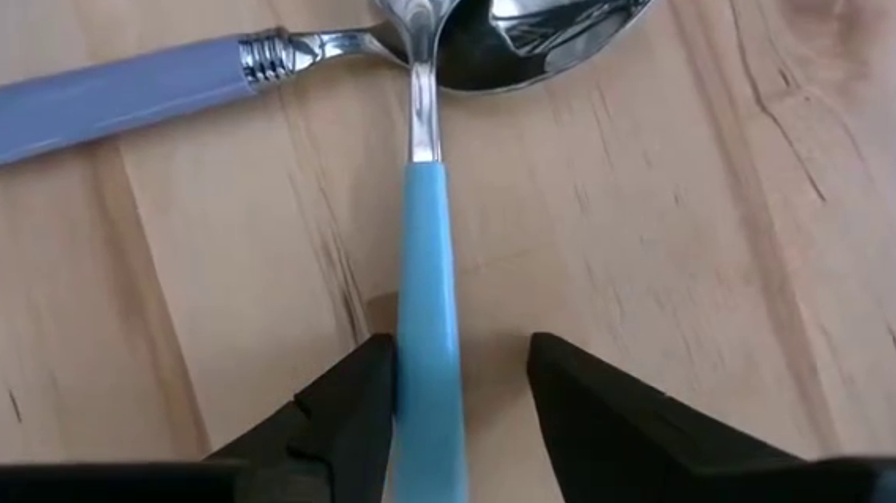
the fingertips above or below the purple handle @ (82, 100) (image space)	below
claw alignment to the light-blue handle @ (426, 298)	10 mm to the left, 16 mm up
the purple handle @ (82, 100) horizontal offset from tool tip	80 mm to the left
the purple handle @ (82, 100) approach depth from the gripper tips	13 mm
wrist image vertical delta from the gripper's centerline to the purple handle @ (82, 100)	51 mm up
